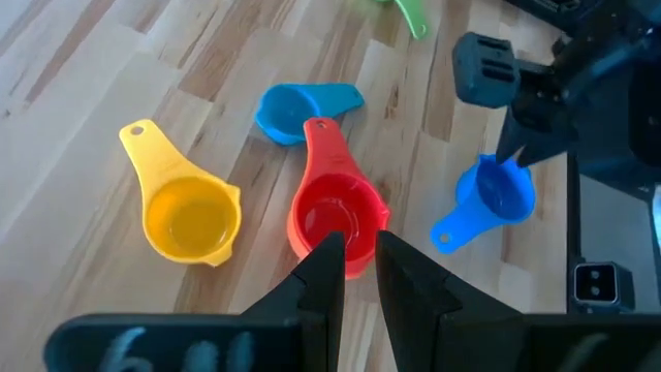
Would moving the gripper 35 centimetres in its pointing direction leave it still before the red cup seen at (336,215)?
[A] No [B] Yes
A

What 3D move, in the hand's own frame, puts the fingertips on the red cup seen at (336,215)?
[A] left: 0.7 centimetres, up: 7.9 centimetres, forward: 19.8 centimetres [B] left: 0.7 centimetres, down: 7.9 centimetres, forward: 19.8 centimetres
B

